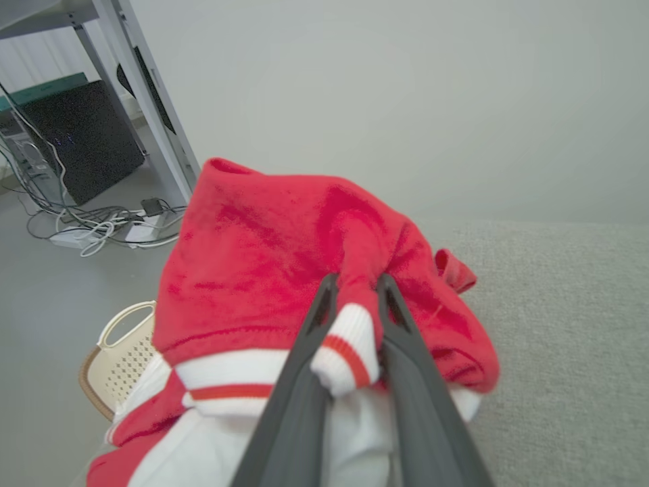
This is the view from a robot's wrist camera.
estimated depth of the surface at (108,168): 68.9 in.
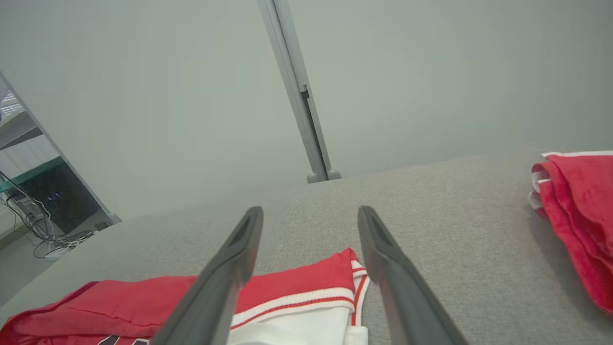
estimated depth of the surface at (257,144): 30.3 in.
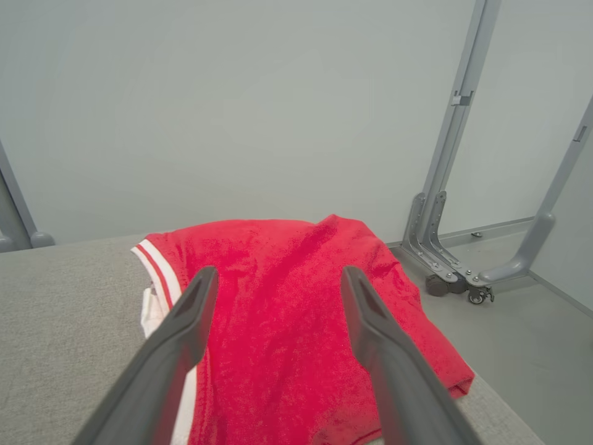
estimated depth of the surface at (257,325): 6.6 in.
